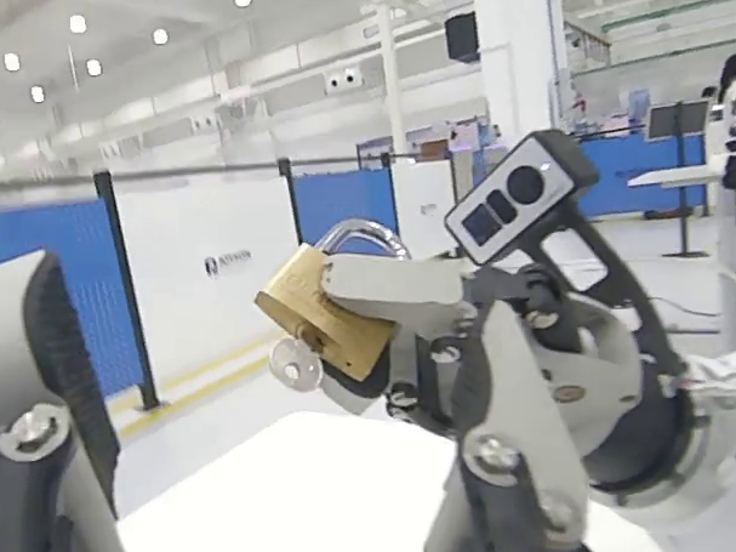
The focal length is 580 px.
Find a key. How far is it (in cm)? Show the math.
Location: (294, 364)
Edges: (275, 345), (317, 387)
Size in the image = sqrt((317 - 275)^2 + (387 - 345)^2) = 59 px
Physical size ≈ 2.1 cm
Depth = focal length * physical size / size in the image = 580 * 2.1 / 59 = 20.6 cm
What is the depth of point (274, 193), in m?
3.672
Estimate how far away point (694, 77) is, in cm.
528.0
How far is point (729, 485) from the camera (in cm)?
22.6
